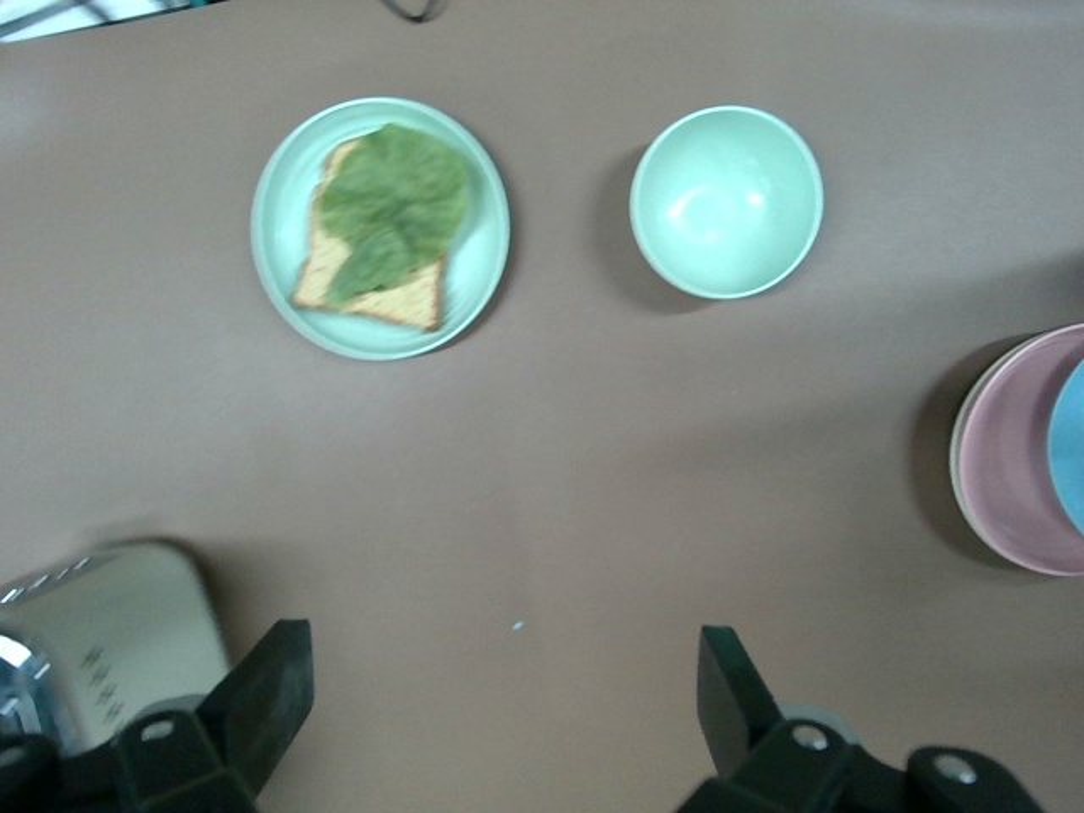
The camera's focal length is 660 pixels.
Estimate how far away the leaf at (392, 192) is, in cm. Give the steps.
Real span ≈ 11.4 cm
Opposite edges: (384, 128), (404, 277)
Span in the image = sqrt((404 - 384)^2 + (277 - 128)^2) = 150 px
Depth = focal length * real span / span in the image = 660 * 11.4 / 150 = 50.2 cm
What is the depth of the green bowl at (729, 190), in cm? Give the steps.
Real span ≈ 13.8 cm
Opposite edges: (630, 202), (822, 202)
Span in the image = 822 - 630 = 192 px
Depth = focal length * real span / span in the image = 660 * 13.8 / 192 = 47.4 cm
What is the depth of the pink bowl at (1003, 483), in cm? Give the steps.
Real span ≈ 17.0 cm
Opposite edges: (1017, 348), (1017, 563)
Span in the image = 563 - 348 = 215 px
Depth = focal length * real span / span in the image = 660 * 17.0 / 215 = 52.2 cm
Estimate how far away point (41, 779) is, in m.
0.098
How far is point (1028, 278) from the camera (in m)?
0.518
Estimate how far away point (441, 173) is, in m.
0.499
